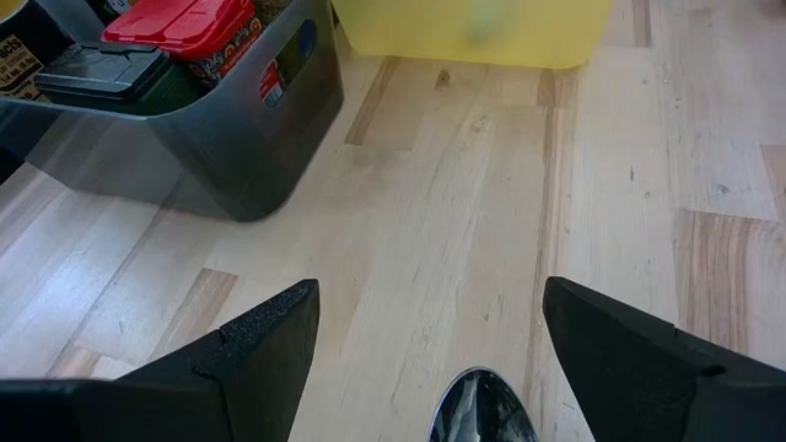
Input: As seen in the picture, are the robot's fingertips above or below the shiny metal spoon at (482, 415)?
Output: above
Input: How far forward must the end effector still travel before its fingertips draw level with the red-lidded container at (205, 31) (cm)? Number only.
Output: 9.3
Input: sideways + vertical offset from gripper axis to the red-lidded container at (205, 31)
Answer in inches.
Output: 3.7 to the left and 3.0 up
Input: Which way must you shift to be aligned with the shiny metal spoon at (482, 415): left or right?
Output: right
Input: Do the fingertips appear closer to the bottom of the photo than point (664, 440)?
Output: no
